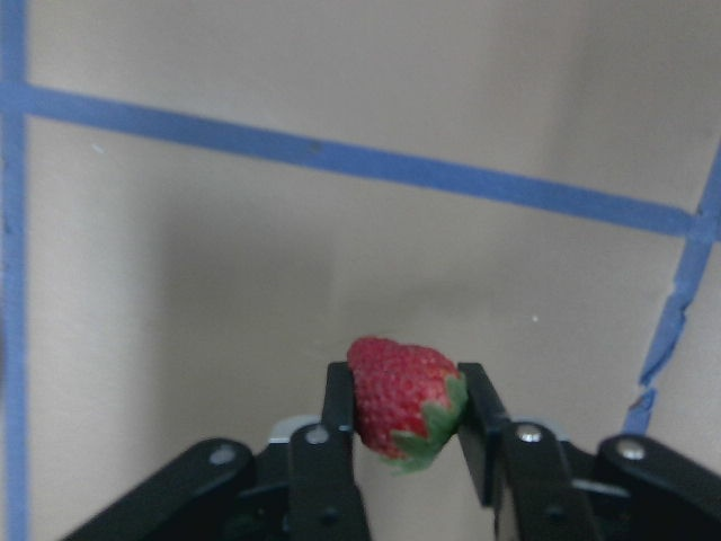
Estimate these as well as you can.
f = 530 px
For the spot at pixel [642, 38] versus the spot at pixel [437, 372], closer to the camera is the spot at pixel [437, 372].
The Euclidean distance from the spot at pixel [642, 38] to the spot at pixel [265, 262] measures 14.5 centimetres.
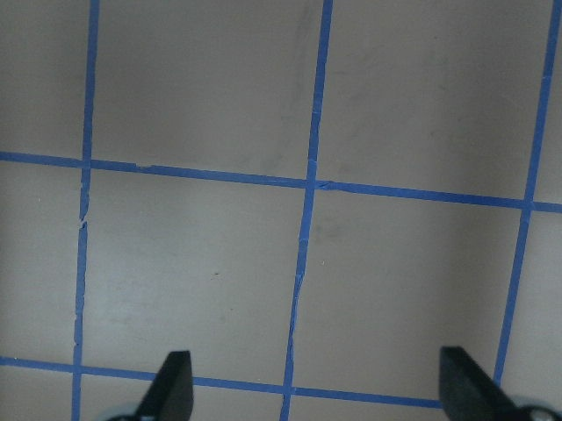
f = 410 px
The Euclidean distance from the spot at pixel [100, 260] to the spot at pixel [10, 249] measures 10.2 centimetres.
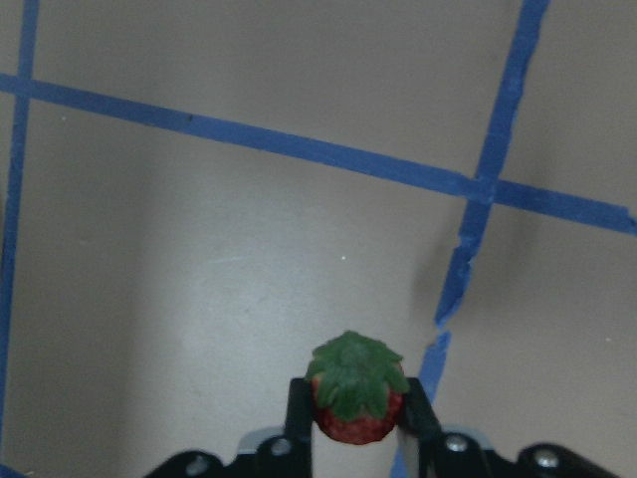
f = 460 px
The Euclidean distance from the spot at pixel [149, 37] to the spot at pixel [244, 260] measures 11.7 centimetres.
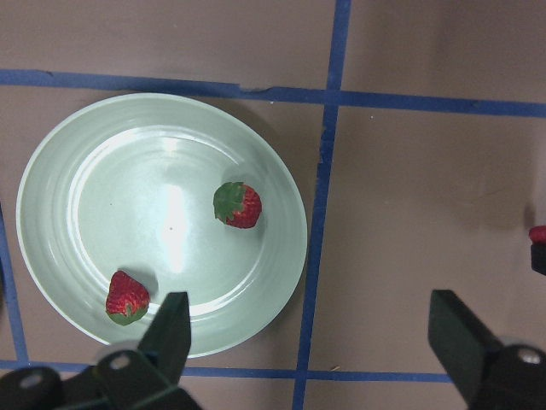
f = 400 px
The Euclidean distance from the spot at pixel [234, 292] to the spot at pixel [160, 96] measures 15.5 centimetres.
